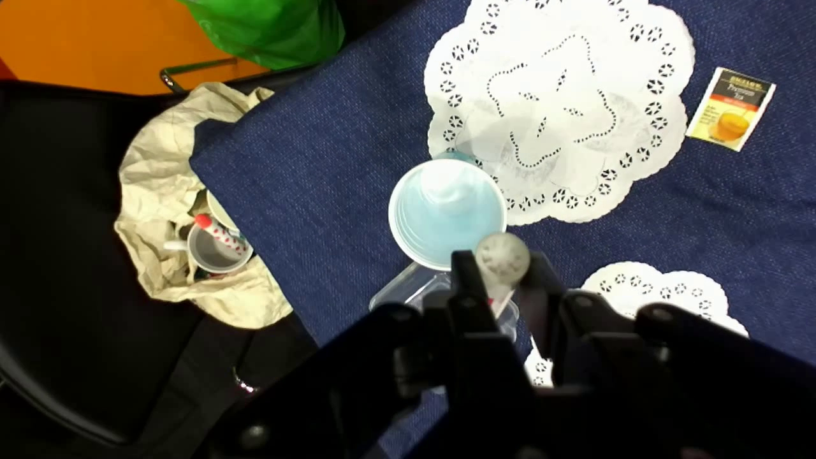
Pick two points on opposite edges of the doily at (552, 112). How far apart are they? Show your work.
True size ≈ 23.3 cm
Opposite edges: (434, 112), (684, 112)
Size in the image = 684 − 434 = 250 px
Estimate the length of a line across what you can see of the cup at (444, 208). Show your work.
True size ≈ 9.6 cm
Opposite edges: (397, 243), (489, 177)
Size in the image = √((489 − 397)² + (243 − 177)²) = 113 px
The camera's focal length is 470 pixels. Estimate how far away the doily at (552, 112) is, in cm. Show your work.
Distance = focal length × true size ÷ size in the image = 470 × 23.3 ÷ 250 = 43.8 cm
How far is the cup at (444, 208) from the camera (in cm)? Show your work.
Distance = focal length × true size ÷ size in the image = 470 × 9.6 ÷ 113 = 39.9 cm
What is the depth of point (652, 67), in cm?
42.7
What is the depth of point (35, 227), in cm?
53.4
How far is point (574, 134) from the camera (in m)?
0.460
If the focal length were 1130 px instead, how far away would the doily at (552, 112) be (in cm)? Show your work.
Distance = focal length × true size ÷ size in the image = 1130 × 23.3 ÷ 250 = 105.3 cm
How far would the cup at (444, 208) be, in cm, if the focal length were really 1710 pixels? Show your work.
Distance = focal length × true size ÷ size in the image = 1710 × 9.6 ÷ 113 = 145.3 cm
